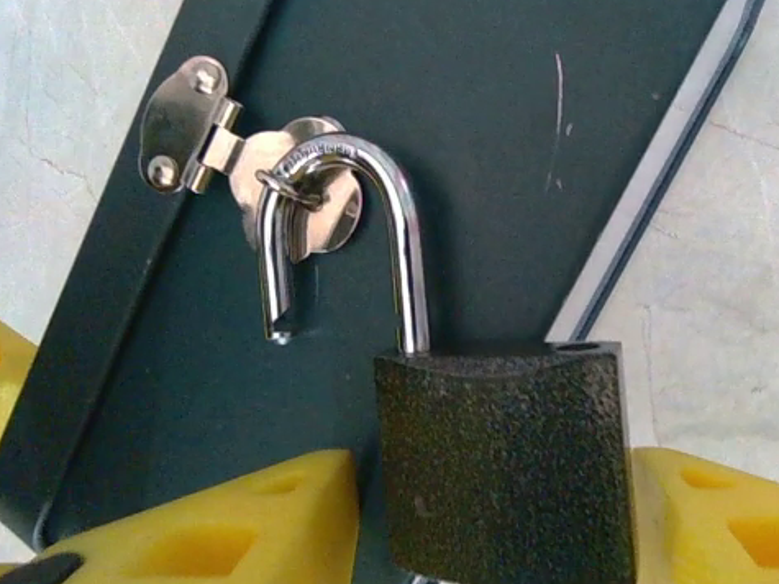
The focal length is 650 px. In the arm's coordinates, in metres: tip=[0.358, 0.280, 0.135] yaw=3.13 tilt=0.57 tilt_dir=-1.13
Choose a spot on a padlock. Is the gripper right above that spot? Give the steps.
Padlock: at (504, 442)
Going straight down, the gripper lands at: (489, 483)
Offset right in the image: about 0.007 m
Offset up in the image: about 0.011 m
Image right, in the arm's axes = (cos(yaw), sin(yaw)) = (cos(3.13), sin(3.13)) = (-1.000, 0.012)
Image up, in the arm's axes = (-sin(yaw), cos(yaw)) = (-0.012, -1.000)
Move = offset right * image right + offset up * image up = 0.007 * (-1.000, 0.012) + 0.011 * (-0.012, -1.000) = (-0.007, -0.011) m
Goal = tip + move = (0.358, 0.280) + (-0.007, -0.011) = (0.351, 0.269) m
Distance to move = sqrt((-0.007)^2 + (-0.011)^2) = 0.013 m
Lined up (within 0.02 m)? 0.013 < 0.02, so yes
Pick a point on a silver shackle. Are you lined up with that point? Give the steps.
Silver shackle: at (328, 151)
Going straight down, the gripper lands at: (489, 483)
Offset right in the image: about -0.019 m
Offset up in the image: about 0.047 m
Image right, in the arm's axes = (cos(yaw), sin(yaw)) = (cos(3.13), sin(3.13)) = (-1.000, 0.012)
Image up, in the arm's axes = (-sin(yaw), cos(yaw)) = (-0.012, -1.000)
Move = offset right * image right + offset up * image up = -0.019 * (-1.000, 0.012) + 0.047 * (-0.012, -1.000) = (0.018, -0.047) m
Goal = tip + move = (0.358, 0.280) + (0.018, -0.047) = (0.376, 0.233) m
Distance to move = sqrt(0.018^2 + (-0.047)^2) = 0.050 m
Lined up (within 0.02 m)? 0.050 >= 0.02, so no
